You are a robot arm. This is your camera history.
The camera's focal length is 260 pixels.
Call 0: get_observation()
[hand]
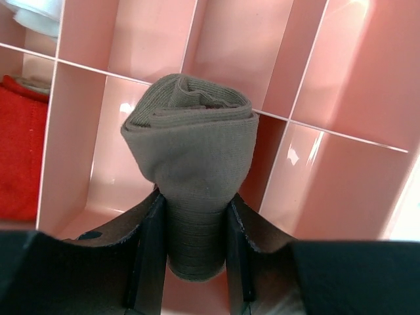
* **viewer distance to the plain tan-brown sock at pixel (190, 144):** 0.102 m.
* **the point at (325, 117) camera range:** 0.196 m.
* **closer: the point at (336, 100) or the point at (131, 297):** The point at (131, 297).
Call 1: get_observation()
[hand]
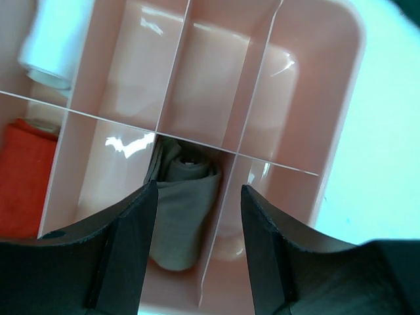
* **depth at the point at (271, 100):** 0.251 m.
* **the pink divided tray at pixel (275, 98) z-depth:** 0.251 m.
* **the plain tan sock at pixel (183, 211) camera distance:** 0.190 m.
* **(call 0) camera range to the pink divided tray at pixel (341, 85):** 0.191 m.
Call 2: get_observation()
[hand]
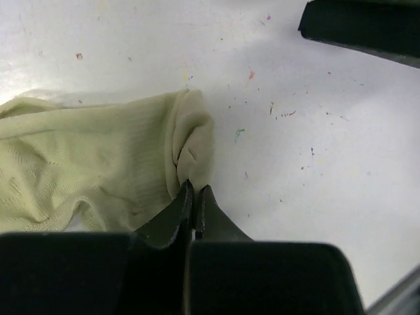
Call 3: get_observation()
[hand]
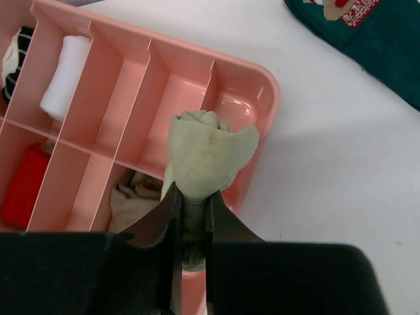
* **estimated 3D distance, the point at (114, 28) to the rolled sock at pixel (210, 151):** 0.174 m.
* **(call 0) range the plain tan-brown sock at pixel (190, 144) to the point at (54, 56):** 0.147 m.
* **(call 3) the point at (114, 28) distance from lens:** 0.222 m.
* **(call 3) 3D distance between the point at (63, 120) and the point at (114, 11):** 0.153 m.
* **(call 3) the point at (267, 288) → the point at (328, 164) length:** 0.284 m.
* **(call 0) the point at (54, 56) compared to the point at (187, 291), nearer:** The point at (187, 291).
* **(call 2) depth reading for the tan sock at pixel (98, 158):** 0.136 m.
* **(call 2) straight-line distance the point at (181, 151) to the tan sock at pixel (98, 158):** 0.045 m.
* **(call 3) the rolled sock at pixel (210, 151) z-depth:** 0.117 m.
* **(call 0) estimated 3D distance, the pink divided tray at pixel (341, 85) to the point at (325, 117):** 0.025 m.
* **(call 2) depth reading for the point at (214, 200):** 0.114 m.
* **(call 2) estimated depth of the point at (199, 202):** 0.110 m.
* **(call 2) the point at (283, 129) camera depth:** 0.189 m.
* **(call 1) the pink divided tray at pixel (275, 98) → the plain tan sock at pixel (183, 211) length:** 0.143 m.
